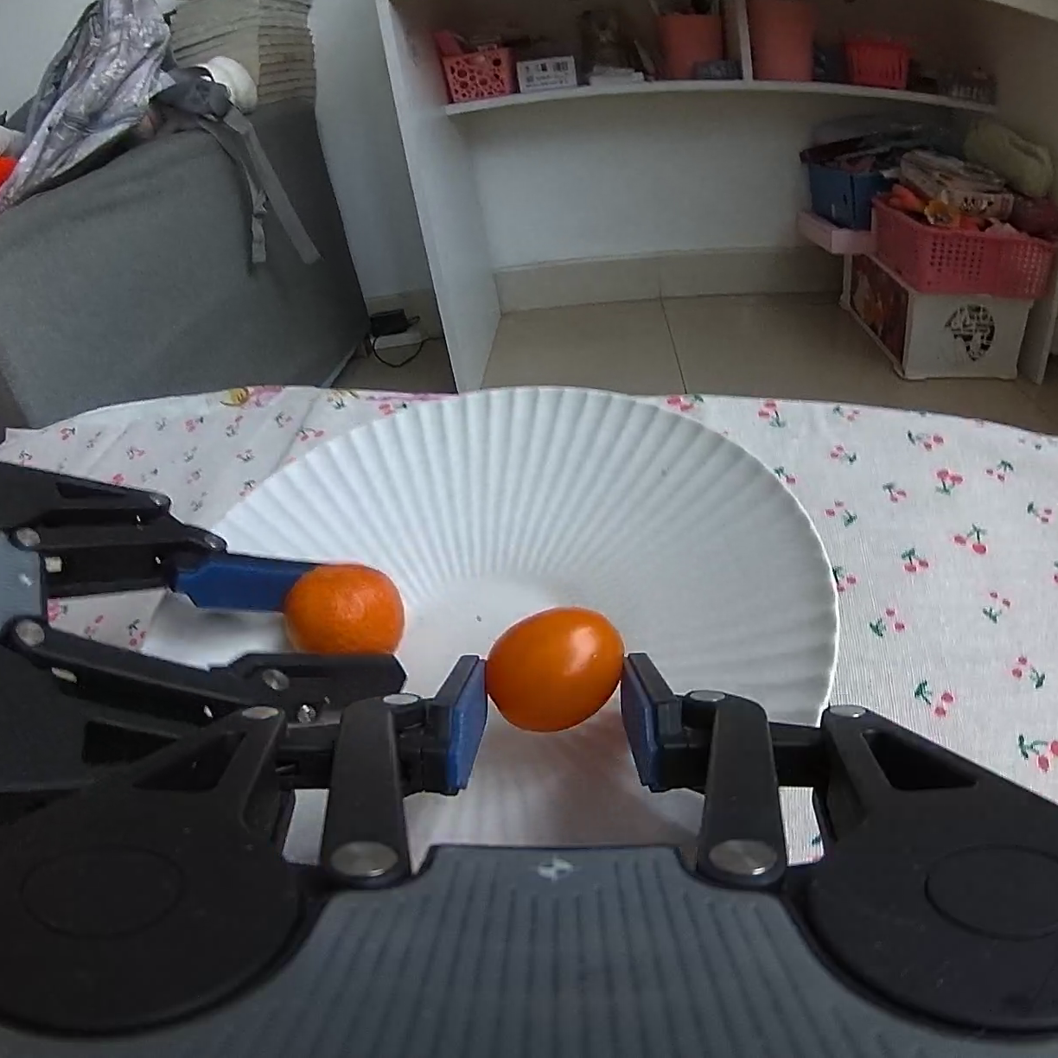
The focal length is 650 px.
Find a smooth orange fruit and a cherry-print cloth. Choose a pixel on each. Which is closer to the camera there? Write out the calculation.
Smooth orange fruit: at (555, 666), depth: about 14.0 cm
Cherry-print cloth: at (1011, 622), depth: about 17.9 cm
Compare the depths: 14.0 < 17.9
Closer: smooth orange fruit
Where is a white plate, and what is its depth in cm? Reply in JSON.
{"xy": [497, 506], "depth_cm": 24.0}
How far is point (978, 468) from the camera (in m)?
0.237
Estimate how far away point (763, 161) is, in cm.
103.9
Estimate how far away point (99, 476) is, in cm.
34.7
